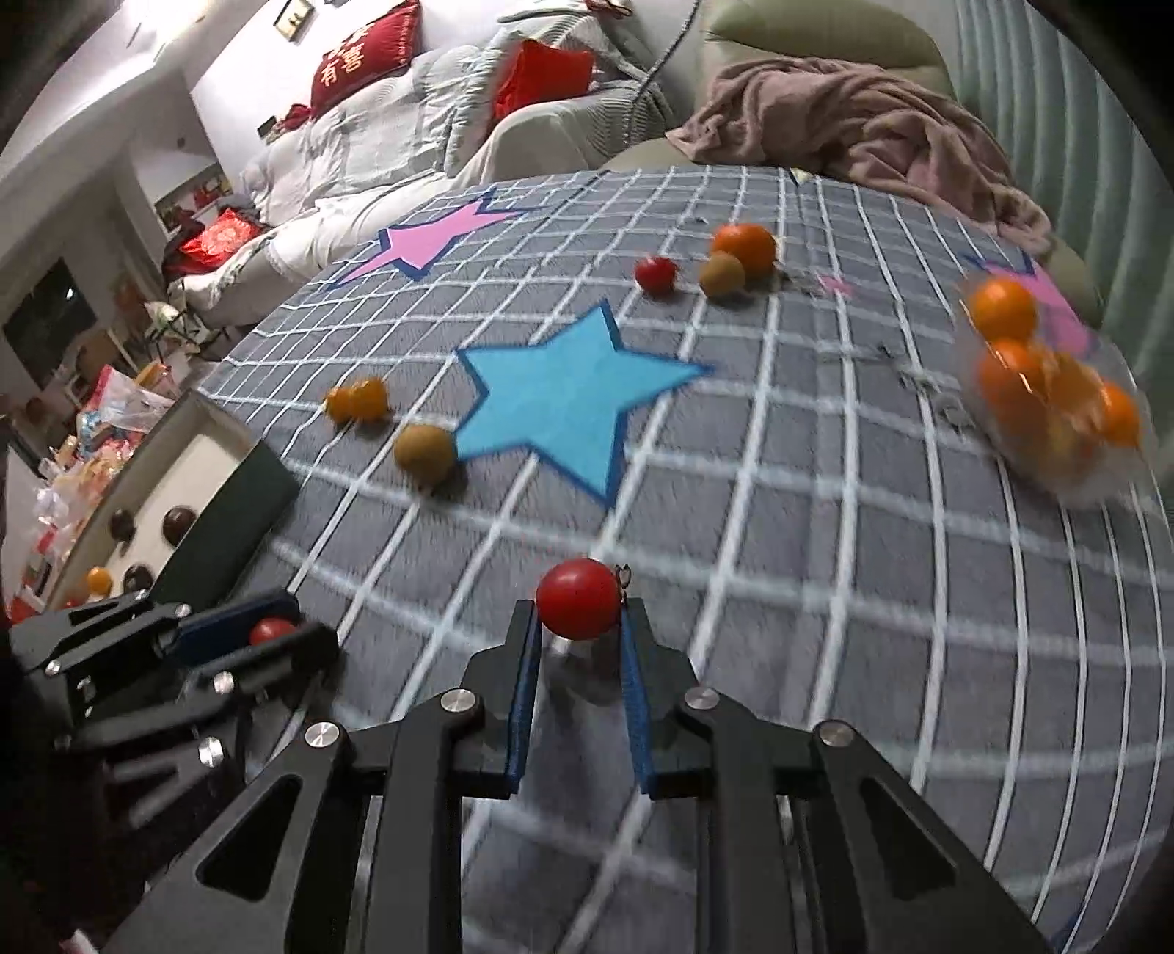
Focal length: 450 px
Q: How much is the width of the red tomato near [577, 597]? Tell me briefly.
A: 2.1 centimetres
Q: Who's farther from the camera here, the blue star near [560, 398] or the pink star near [413, 249]? Answer in a sentence.
A: The pink star is farther.
Q: the depth at the red tomato near [577, 597]? Answer in a sentence.
A: It's about 10.8 centimetres away.
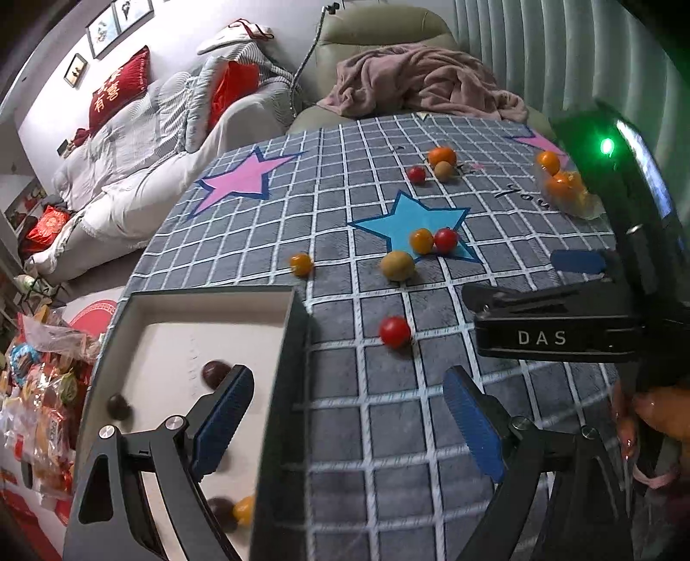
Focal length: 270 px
Q: How much is the width of the red cherry tomato near [393, 330]? Tell me briefly.
A: 2.0 centimetres
Q: Who's farther from the camera here, the pink blanket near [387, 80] or the orange fruit near [439, 154]? Answer in a sentence.
A: The pink blanket is farther.
Q: the depth at the red cherry tomato near [393, 330]? Answer in a sentence.
A: It's about 17.4 centimetres away.
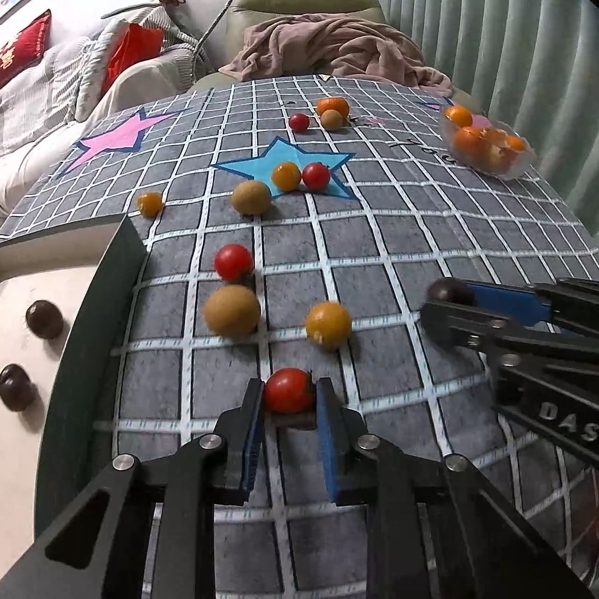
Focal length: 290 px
Q: Who's farther from the camera here, the red tomato near [288, 390] or the pink star near [127, 135]? Answer in a sentence.
A: The pink star is farther.
Q: the depth at the orange fruit near [457, 114]? Answer in a sentence.
A: It's about 23.0 centimetres away.
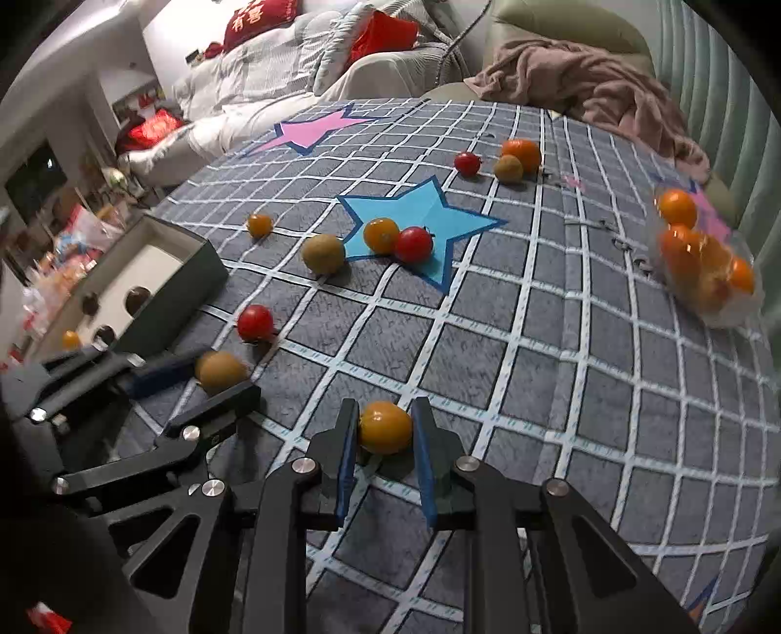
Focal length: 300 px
Q: Who's farther from the camera here, the tomato near [413, 243] or the blue star near [424, 206]? Answer in a sentence.
A: The blue star is farther.
Q: the depth at the small orange fruit near [380, 232]? Answer in a sentence.
A: It's about 17.5 centimetres away.
